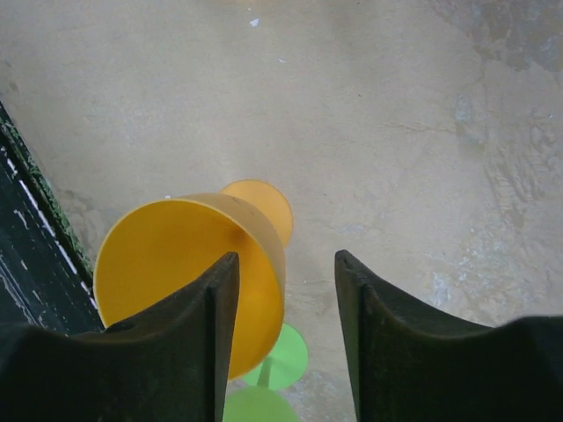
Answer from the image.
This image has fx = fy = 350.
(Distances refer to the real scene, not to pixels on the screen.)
The vector from pixel (3, 321) to pixel (117, 40) has a length of 28.5 cm.
From the viewpoint of this photo, pixel (125, 127) is 30.0 cm away.
Pixel (125, 127) lies at a distance from pixel (125, 294) of about 18.9 cm.
The distance between the lens and pixel (208, 188) is 30.7 cm.
distance from pixel (228, 68) to pixel (208, 188) is roughly 10.3 cm
Pixel (270, 83) sits 28.7 cm from the camera.
In this image, the depth of pixel (125, 294) is roughly 16.4 cm.
The camera depth at pixel (228, 68) is 28.7 cm.
